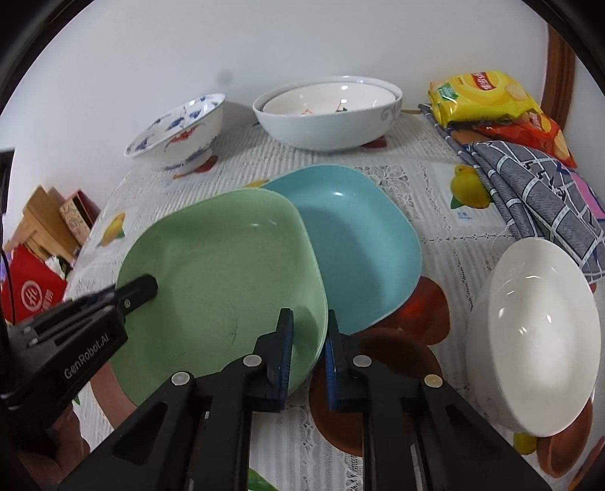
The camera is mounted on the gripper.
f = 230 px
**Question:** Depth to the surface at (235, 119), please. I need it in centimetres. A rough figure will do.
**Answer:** About 36 cm.

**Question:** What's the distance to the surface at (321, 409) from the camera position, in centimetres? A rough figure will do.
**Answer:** Around 10 cm.

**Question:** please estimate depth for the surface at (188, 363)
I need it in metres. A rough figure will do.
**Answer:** It's roughly 0.12 m from the lens.

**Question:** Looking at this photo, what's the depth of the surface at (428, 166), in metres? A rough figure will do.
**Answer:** The surface at (428, 166) sits about 0.22 m away.

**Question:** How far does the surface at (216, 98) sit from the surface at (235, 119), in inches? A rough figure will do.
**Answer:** I'd say 3 in.

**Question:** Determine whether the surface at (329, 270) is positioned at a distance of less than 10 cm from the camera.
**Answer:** no

